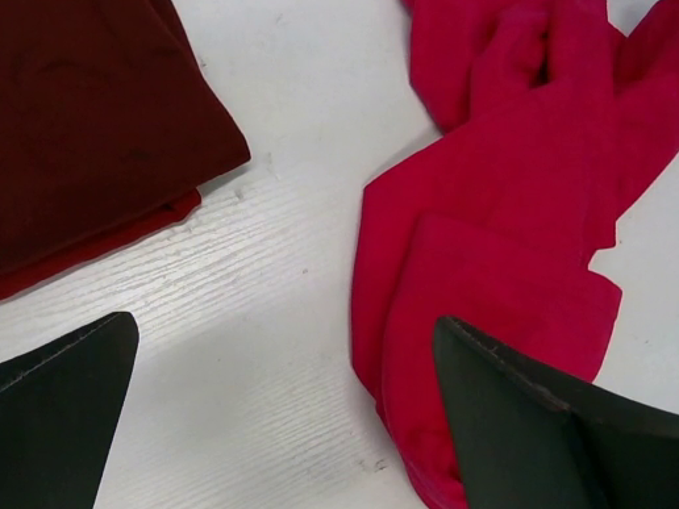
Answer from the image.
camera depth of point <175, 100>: 27.5cm
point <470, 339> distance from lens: 12.2cm
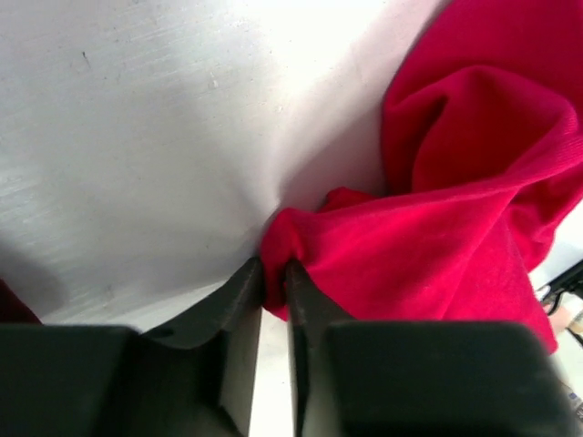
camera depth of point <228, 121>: 10.1cm
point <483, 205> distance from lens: 13.3cm
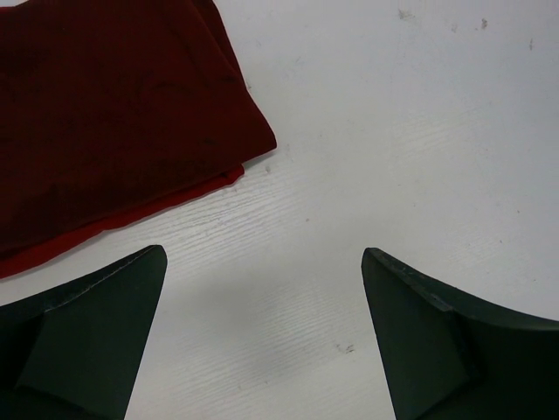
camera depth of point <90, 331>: 9.0cm
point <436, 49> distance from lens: 36.8cm
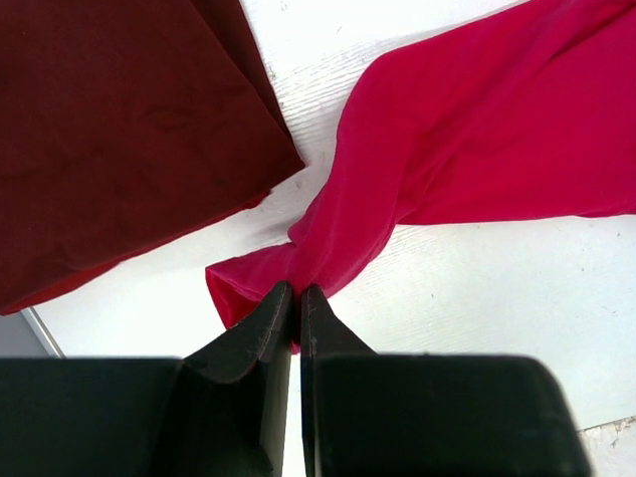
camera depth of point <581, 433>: 38.9cm
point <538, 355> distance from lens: 36.6cm
